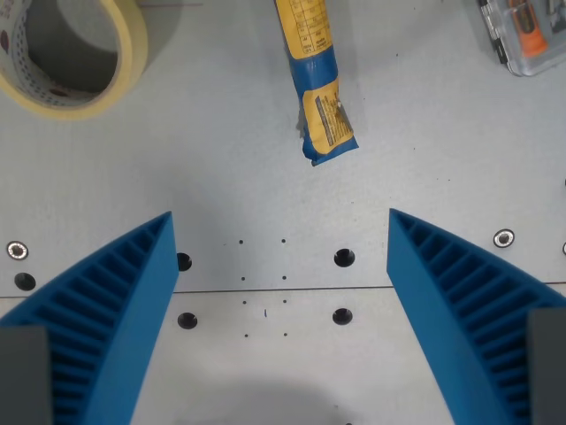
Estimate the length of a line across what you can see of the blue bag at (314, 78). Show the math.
Real span: about 3.1 cm
Edge pixels: (294, 83), (337, 73)
Span in the image = sqrt((337 - 294)^2 + (83 - 73)^2) = 44 px
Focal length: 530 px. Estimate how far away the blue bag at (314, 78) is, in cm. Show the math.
Depth = focal length * real span / span in the image = 530 * 3.1 / 44 = 37.3 cm
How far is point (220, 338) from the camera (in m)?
0.49
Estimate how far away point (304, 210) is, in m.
0.44
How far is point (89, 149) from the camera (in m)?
0.42
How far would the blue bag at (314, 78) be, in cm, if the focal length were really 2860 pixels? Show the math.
Depth = focal length * real span / span in the image = 2860 * 3.1 / 44 = 201.5 cm
